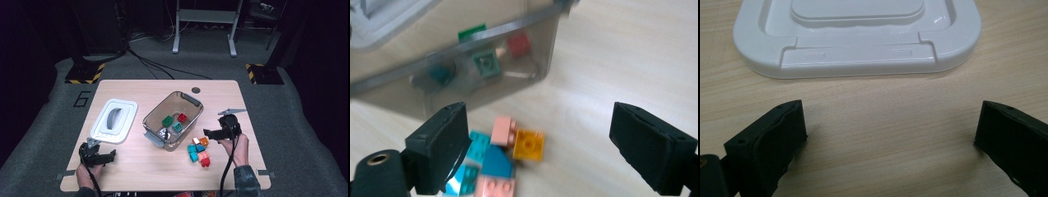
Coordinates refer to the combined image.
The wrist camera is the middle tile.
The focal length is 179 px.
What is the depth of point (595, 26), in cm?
29.2
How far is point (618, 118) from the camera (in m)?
0.09
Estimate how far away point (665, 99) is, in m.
0.23
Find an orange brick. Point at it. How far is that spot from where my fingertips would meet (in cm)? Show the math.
Where the fingertips would meet: at (537, 108), depth ≈ 11.2 cm
Orange brick: at (528, 144), depth ≈ 20.4 cm
Ahead = object depth − fingertip depth = 20.4 − 11.2 = 9.2 cm
Right of the fingertips ≈ -0.3 cm
Down from the fingertips ≈ 4.7 cm
Distance = √(ahead² + right² + down²) = √(9.2² + (-0.3)² + 4.7²) = 10.3 cm
